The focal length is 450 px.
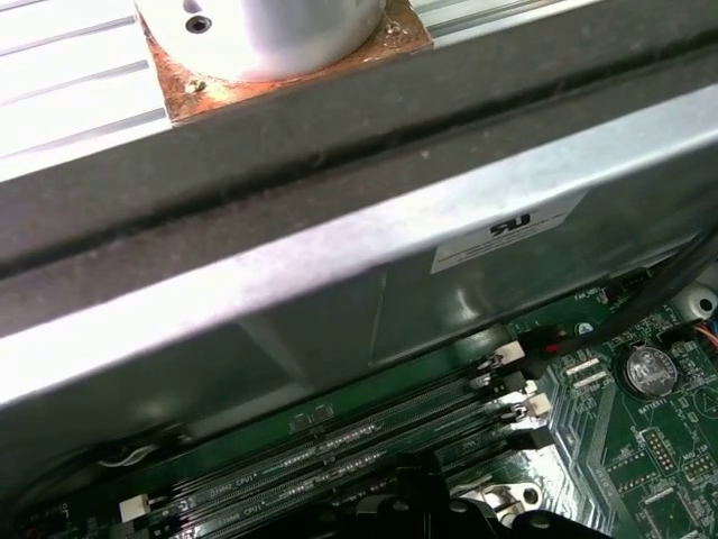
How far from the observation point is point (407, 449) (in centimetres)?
16.9

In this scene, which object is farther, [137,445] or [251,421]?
[251,421]

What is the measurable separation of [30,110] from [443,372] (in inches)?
10.72

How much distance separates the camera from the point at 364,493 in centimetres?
16.3

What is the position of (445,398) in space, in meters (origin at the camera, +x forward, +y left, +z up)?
(0.175, -0.034, -0.049)

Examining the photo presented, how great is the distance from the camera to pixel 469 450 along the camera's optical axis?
0.168 meters

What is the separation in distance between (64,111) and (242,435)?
0.712 feet

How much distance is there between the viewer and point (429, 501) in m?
0.098

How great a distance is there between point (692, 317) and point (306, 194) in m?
0.228

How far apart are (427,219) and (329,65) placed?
0.800ft

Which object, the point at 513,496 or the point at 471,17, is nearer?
the point at 513,496

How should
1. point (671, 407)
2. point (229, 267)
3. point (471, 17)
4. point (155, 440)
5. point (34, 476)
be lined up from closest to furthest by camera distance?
1. point (229, 267)
2. point (34, 476)
3. point (155, 440)
4. point (671, 407)
5. point (471, 17)

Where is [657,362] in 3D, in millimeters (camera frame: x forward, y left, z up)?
(177, -121, -35)

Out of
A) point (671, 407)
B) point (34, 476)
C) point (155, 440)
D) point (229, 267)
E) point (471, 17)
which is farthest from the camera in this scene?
point (471, 17)

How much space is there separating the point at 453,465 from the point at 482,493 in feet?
0.046

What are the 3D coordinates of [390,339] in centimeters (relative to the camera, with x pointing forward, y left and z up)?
(14.6, -1.0, -2.1)

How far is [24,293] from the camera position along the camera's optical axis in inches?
1.38

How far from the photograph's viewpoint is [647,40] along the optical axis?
0.142ft

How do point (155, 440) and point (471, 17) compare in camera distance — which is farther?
point (471, 17)

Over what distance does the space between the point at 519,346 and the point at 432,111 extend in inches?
5.65

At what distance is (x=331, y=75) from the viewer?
0.252m

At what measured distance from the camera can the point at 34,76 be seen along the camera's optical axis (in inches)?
10.39

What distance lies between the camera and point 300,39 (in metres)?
0.234
